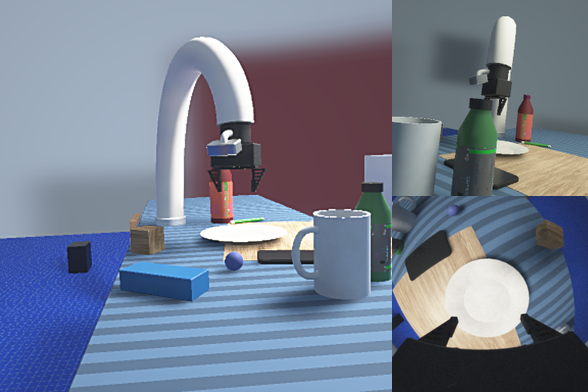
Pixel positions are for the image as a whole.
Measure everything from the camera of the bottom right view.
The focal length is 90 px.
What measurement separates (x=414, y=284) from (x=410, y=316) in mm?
132

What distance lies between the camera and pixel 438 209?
128 millimetres

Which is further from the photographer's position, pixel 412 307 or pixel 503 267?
pixel 412 307

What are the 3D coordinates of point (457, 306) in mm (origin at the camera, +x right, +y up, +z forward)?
(-77, -30, 195)

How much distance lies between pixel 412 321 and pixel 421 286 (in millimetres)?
157

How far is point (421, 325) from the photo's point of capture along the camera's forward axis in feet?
0.743

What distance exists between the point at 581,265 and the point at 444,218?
1942 mm

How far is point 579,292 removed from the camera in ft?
3.474

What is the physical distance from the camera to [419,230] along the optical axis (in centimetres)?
14.1

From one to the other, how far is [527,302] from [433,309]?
24.6 cm

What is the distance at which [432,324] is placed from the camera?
0.223 m

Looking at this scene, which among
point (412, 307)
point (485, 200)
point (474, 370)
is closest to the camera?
point (474, 370)

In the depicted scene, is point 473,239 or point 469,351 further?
point 473,239

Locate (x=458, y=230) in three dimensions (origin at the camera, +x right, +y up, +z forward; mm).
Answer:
(-72, 146, 155)

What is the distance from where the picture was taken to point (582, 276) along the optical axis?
97.2 centimetres

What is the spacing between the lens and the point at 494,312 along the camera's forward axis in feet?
0.684

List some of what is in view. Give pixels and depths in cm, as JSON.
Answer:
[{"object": "plate", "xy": [487, 297], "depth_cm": 19.8}, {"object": "ball", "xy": [453, 210], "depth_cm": 11.7}, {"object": "phone", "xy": [428, 255], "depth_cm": 15.9}, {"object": "block", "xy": [549, 235], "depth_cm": 11.8}]

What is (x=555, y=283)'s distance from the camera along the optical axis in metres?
0.197
